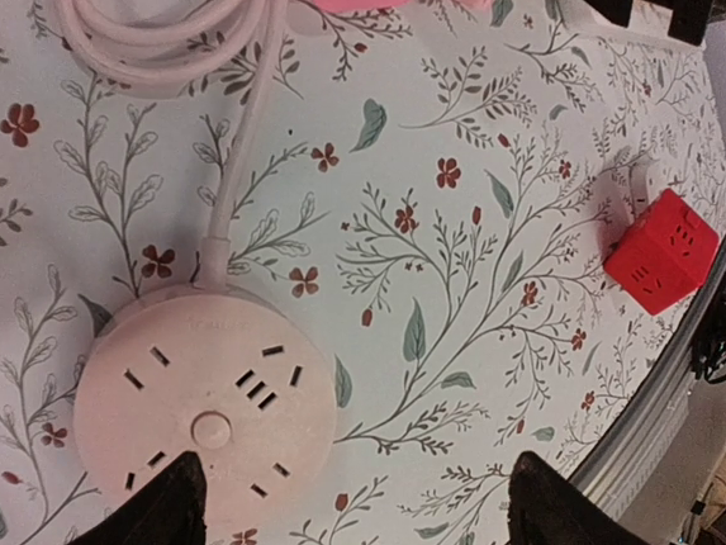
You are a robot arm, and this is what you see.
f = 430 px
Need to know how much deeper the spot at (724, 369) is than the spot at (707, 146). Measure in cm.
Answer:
6.6
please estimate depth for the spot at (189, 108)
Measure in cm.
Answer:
15.3
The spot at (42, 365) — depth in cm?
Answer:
13.5
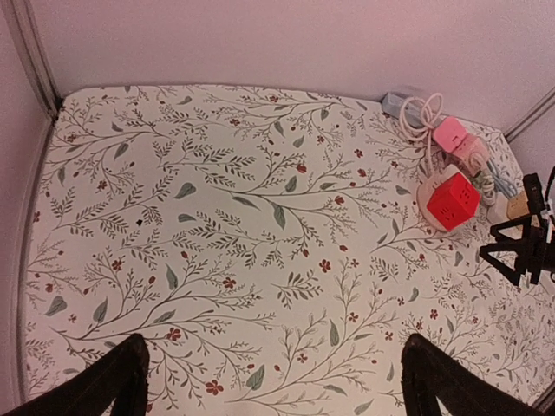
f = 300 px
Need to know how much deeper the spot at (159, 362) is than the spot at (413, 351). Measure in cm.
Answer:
19.5
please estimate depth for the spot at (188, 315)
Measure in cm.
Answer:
31.3
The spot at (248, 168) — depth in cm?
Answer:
41.9
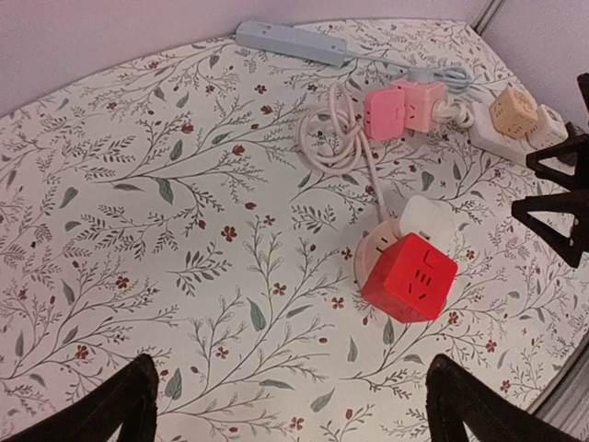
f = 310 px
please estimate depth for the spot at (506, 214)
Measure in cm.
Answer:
39.5
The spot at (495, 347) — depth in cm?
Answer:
31.7
